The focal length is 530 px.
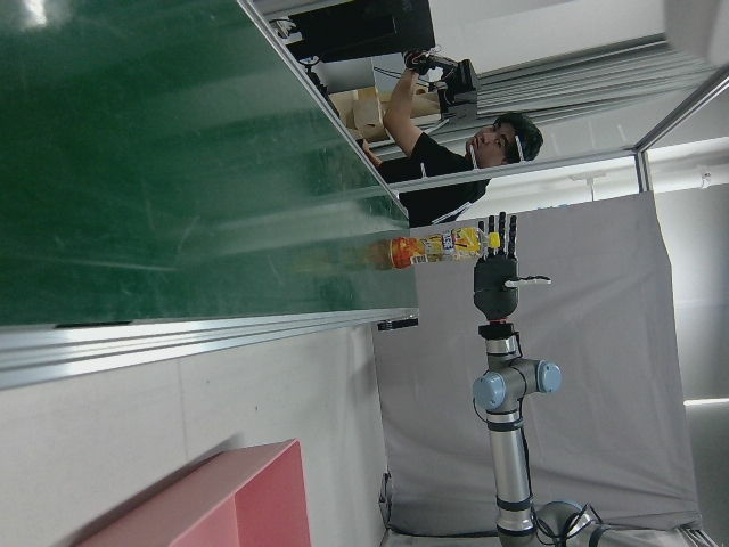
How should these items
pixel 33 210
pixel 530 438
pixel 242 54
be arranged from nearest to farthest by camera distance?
pixel 33 210 < pixel 242 54 < pixel 530 438

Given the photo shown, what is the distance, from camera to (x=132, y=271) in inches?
9.35

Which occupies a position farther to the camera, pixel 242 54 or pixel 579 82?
pixel 579 82

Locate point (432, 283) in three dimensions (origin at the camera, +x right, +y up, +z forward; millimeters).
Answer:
(218, -33, 1747)

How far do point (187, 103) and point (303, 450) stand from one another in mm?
830

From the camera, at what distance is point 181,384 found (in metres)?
0.635

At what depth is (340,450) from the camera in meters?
1.239

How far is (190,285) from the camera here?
287 millimetres

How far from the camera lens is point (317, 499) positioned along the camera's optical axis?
1046 mm

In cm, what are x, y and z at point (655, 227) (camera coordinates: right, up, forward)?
(88.7, 14.1, 161.2)

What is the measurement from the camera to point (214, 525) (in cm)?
66.1

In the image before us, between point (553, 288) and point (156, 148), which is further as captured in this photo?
point (553, 288)

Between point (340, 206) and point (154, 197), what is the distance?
16.78 inches

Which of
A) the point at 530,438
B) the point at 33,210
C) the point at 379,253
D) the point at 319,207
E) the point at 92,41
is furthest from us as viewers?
the point at 530,438

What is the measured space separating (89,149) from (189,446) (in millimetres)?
504

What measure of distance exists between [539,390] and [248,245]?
1063mm

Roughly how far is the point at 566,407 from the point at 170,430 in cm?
136.2

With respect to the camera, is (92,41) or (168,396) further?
(168,396)

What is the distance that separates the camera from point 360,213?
834mm

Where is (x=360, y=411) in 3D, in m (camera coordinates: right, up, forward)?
(-0.017, -0.394, 1.492)

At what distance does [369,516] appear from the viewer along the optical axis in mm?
1439

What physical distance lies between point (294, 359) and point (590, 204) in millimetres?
1121

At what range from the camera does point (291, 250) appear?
462 millimetres
